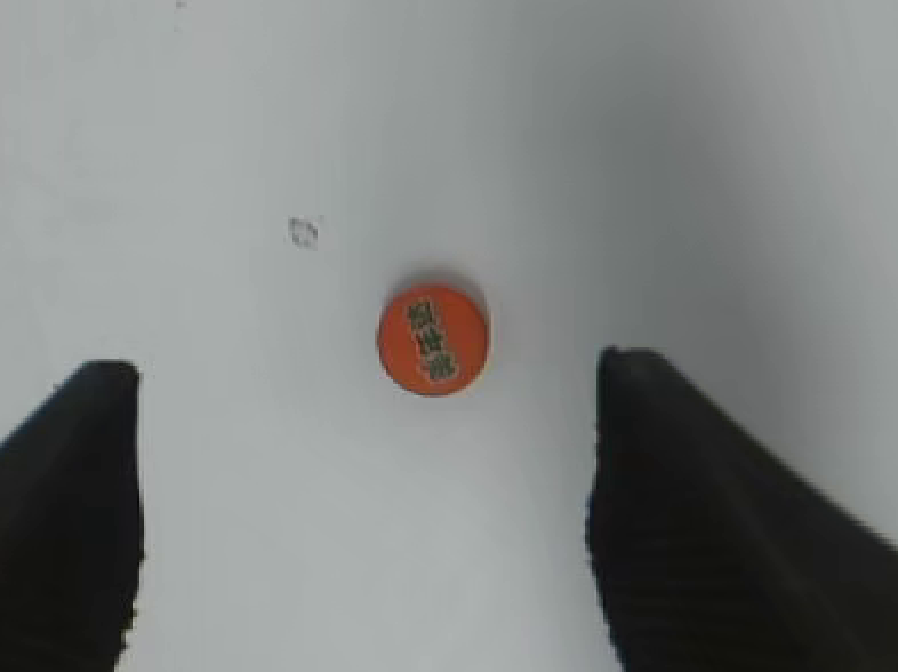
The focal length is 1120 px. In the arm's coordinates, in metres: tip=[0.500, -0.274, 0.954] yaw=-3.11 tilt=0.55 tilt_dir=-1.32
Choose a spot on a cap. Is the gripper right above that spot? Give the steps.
Cap: pixel (433, 337)
Spot straight below the gripper: (441, 381)
Gap right in the picture ≈ -0.002 m
Gap up in the picture ≈ 0.011 m
Picture right, in the arm's axes = (cos(yaw), sin(yaw)) = (cos(-3.11), sin(-3.11)) = (-1.000, -0.032)
Picture up, in the arm's axes = (-sin(yaw), cos(yaw)) = (0.032, -1.000)
Move = gap right × picture right + gap up × picture up = -0.002 × (-1.000, -0.032) + 0.011 × (0.032, -1.000) = (0.002, -0.011) m
Goal = tip + move = (0.500, -0.274) + (0.002, -0.011) = (0.502, -0.285) m
Length of the move = √(0.002² + (-0.011)²) = 0.011 m
Lined up (within 0.02 m)? 0.011 < 0.02, so yes
